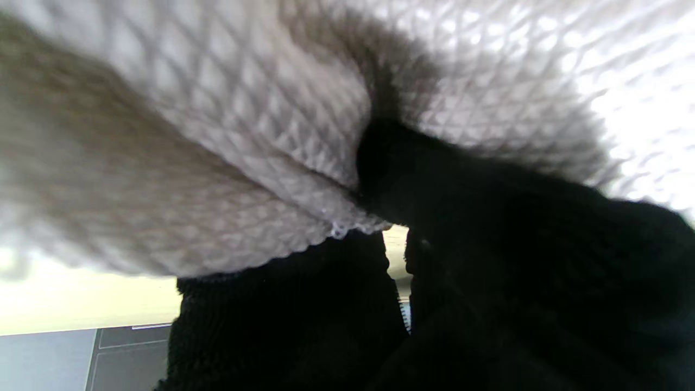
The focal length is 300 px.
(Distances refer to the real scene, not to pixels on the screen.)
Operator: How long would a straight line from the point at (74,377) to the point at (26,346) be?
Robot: 7.9 centimetres
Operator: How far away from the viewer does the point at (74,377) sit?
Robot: 43.1 centimetres
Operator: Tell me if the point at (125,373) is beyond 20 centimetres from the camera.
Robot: Yes
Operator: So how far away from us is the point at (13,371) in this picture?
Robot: 40.3 centimetres
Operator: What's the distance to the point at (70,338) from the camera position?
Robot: 44.2 centimetres
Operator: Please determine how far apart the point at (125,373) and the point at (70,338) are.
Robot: 9.7 centimetres
